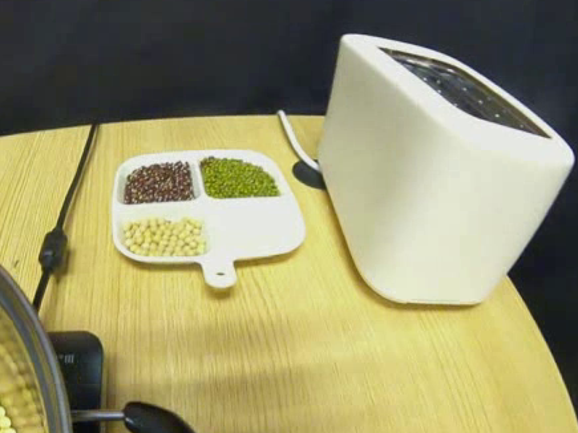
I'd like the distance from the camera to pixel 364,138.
33.8 centimetres
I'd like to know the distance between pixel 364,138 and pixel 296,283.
14.1 centimetres
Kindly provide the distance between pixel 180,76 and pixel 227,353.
40.3 centimetres
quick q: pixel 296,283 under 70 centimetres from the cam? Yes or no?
yes
